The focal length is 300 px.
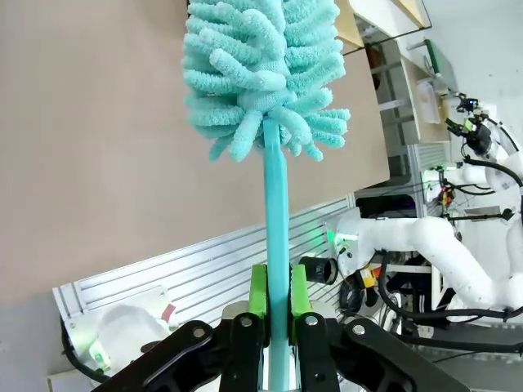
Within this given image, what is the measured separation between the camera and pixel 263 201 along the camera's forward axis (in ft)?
2.064

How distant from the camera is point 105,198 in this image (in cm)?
41.2

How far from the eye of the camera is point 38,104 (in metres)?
0.336

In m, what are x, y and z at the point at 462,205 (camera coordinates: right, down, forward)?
(2.083, 0.051, 2.593)

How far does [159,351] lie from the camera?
85mm

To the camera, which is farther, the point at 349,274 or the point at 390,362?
the point at 349,274

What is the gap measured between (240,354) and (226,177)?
0.494 m

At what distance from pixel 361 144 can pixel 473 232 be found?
3.193 meters

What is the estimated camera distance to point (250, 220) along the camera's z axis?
1.982 ft

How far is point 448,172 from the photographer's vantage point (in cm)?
182.9

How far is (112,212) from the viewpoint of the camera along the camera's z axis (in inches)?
16.52

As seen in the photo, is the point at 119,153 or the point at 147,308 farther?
the point at 147,308

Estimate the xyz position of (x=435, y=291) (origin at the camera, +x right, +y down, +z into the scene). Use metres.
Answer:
(1.296, 0.687, 1.892)

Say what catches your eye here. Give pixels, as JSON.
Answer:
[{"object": "fluffy teal microfibre duster", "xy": [261, 73]}]

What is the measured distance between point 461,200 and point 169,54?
10.127ft

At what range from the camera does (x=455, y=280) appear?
0.721m

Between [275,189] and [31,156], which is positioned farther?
[31,156]

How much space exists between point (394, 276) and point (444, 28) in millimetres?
3044
